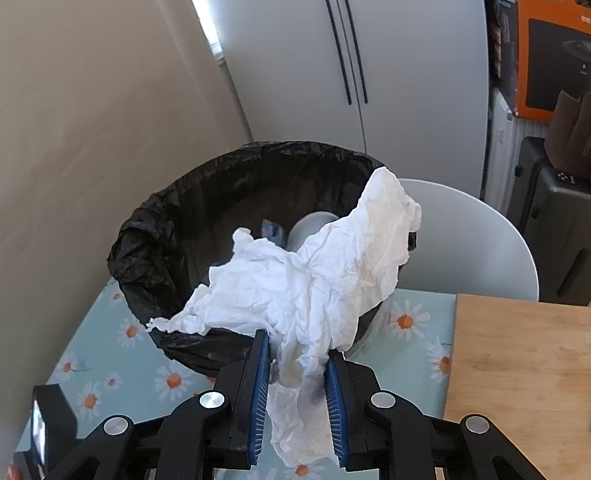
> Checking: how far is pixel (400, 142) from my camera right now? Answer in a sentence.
Pixel (400, 142) has a depth from the camera of 46.1 in.
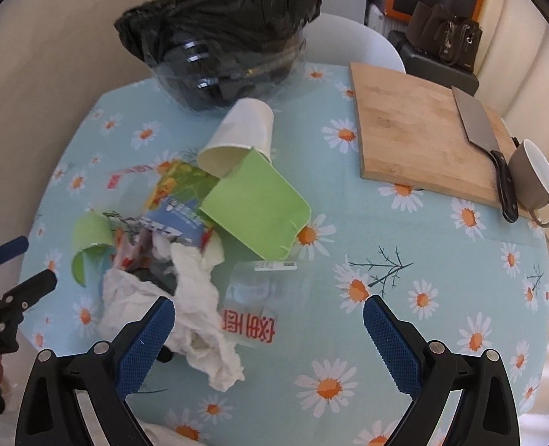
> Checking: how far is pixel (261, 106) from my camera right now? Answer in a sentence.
Pixel (261, 106) has a depth from the camera of 9.5 in.
